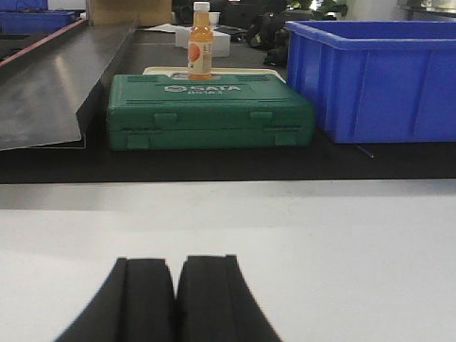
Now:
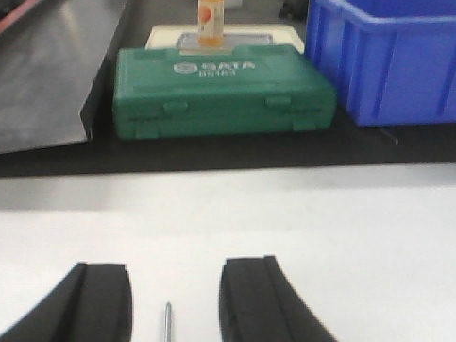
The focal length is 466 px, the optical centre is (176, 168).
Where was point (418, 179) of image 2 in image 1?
[393, 189]
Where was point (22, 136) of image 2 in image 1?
[19, 139]
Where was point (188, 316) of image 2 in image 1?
hidden
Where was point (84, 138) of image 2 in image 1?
[79, 139]
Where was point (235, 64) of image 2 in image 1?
[222, 87]
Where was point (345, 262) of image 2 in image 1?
[324, 251]
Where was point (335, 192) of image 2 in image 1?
[316, 197]
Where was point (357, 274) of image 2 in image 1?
[336, 261]
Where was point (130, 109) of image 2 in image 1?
[123, 118]
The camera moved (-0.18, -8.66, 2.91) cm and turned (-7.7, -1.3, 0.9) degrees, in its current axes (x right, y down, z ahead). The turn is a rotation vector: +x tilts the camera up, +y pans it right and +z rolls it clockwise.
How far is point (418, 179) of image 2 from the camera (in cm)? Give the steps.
In image 1: (393, 189)
Lens distortion: small
With the camera's turn undone = (393, 189) rotated by (7.7, 1.3, -0.9) degrees = (407, 123)
Parallax in y = 123 − 179 = -56 px
Pixels from centre = 123 − 168 = -45 px
Depth = (focal length × move down − pixels from centre × move ahead) ÷ parallax = (466 × (-8.66) − (-45) × 2.91) ÷ (-56) = (-4035.56 − (-130.95)) ÷ (-56) = -3904.61 ÷ (-56) = 69.7 cm
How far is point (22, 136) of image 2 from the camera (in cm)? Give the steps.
In image 1: (19, 139)
Lens distortion: small
With the camera's turn undone = (19, 139) rotated by (7.7, 1.3, -0.9) degrees = (27, 78)
Parallax in y = 78 − 136 = -58 px
Pixels from centre = 78 − 168 = -90 px
Depth = (focal length × move down − pixels from centre × move ahead) ÷ parallax = (466 × (-8.66) − (-90) × 2.91) ÷ (-58) = (-4035.56 − (-261.9)) ÷ (-58) = -3773.66 ÷ (-58) = 65.1 cm
